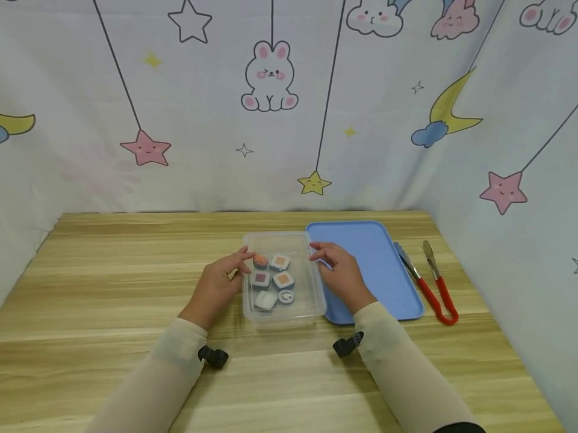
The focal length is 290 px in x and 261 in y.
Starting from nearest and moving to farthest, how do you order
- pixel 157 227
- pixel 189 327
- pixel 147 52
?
pixel 189 327 → pixel 147 52 → pixel 157 227

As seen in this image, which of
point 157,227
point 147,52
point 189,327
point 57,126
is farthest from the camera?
point 157,227

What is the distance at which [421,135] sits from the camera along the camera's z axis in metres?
0.681

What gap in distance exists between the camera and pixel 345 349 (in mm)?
514

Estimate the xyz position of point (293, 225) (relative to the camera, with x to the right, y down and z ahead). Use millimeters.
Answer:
(15, 29, 826)

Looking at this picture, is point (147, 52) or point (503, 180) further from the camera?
point (503, 180)

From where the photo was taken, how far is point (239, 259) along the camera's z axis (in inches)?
21.39

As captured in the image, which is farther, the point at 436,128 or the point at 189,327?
the point at 436,128

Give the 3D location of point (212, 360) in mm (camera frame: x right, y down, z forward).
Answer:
(-127, 269, 495)

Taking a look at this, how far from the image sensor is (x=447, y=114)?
0.670m

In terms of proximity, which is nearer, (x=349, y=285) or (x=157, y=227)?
(x=349, y=285)

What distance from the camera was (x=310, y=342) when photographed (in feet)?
1.864

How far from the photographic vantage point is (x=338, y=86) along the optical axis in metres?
0.583

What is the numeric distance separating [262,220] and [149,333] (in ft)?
1.318

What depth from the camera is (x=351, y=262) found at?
55.5 cm

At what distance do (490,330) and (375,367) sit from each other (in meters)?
0.316

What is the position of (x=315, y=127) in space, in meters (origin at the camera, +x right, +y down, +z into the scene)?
(0.060, -0.219, 0.652)

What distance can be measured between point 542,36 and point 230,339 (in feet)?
2.757

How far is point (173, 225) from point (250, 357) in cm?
41.6

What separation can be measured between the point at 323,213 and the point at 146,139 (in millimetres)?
499

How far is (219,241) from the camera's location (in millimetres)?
744

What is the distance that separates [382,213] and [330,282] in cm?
41.7

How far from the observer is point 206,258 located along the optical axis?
692 millimetres
